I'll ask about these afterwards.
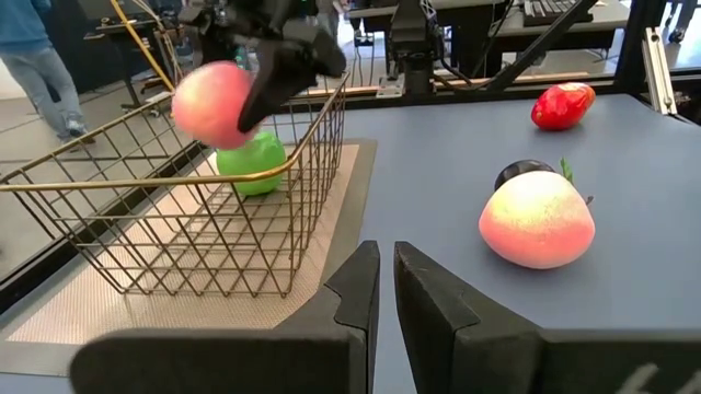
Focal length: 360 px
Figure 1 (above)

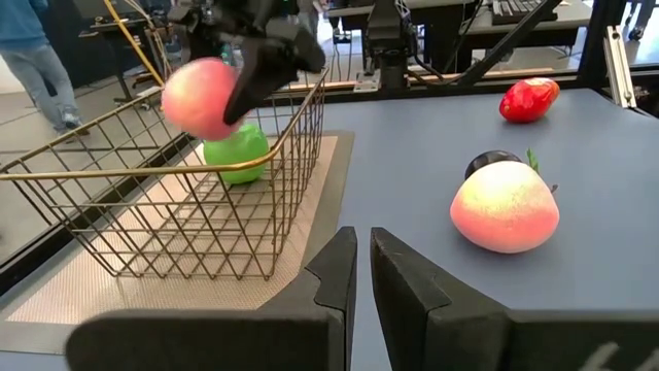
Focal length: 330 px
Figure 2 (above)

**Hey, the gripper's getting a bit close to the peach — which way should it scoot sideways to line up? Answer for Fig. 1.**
right

